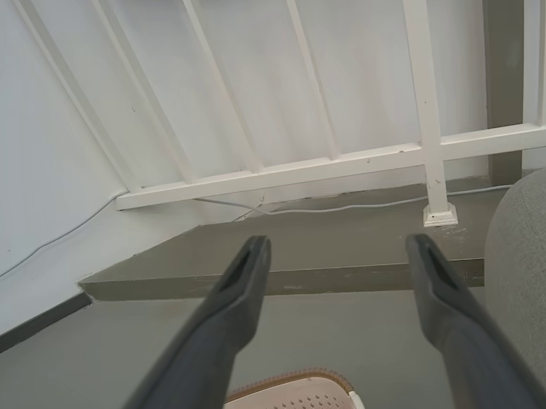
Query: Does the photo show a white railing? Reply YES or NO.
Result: YES
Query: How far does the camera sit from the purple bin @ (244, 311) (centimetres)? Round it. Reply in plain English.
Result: I'd need a view that shows the purple bin, and this one doesn't.
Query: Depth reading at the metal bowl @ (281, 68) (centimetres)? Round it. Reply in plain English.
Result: I don't see any metal bowl in this image.
